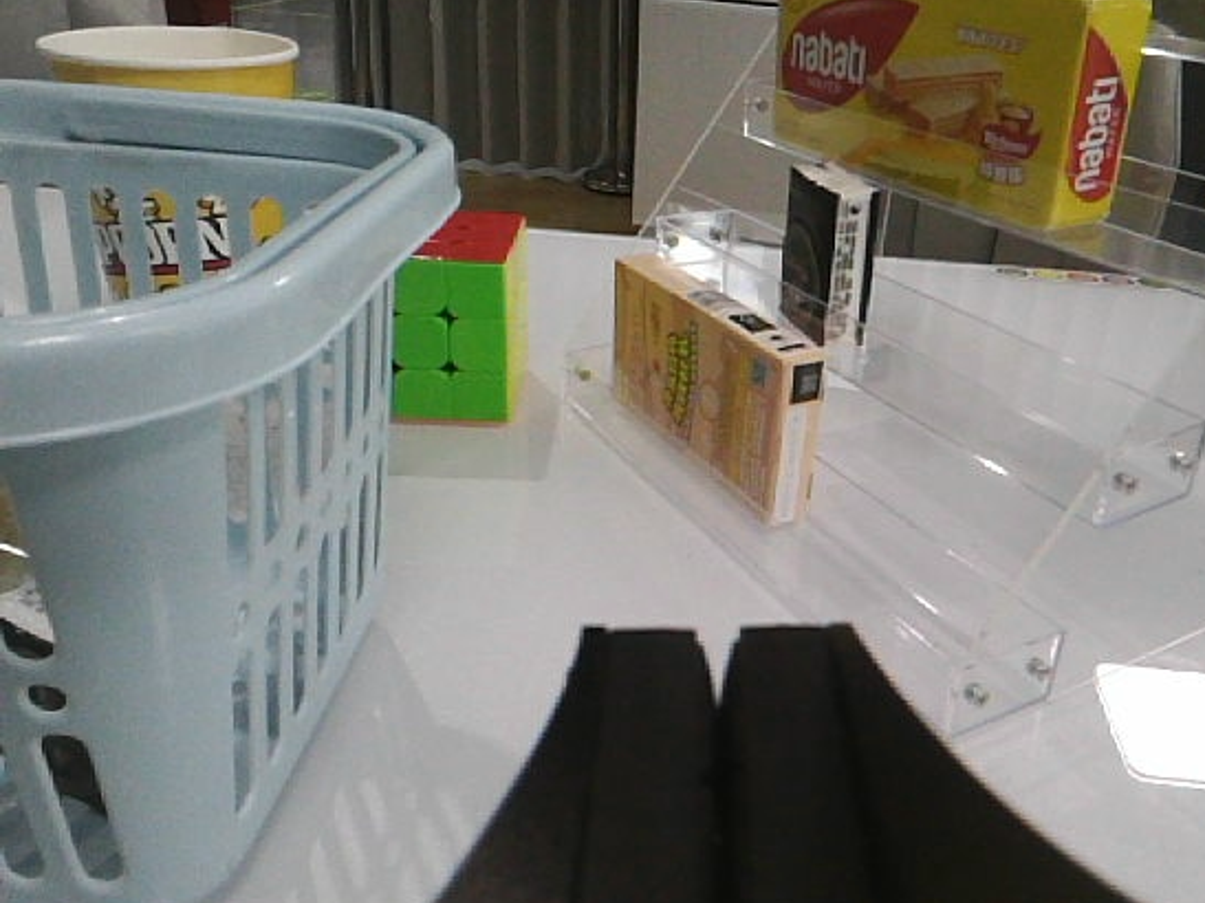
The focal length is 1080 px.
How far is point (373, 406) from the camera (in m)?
0.354
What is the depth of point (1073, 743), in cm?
38.4
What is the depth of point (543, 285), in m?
0.779
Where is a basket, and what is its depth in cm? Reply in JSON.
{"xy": [192, 430], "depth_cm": 21.8}
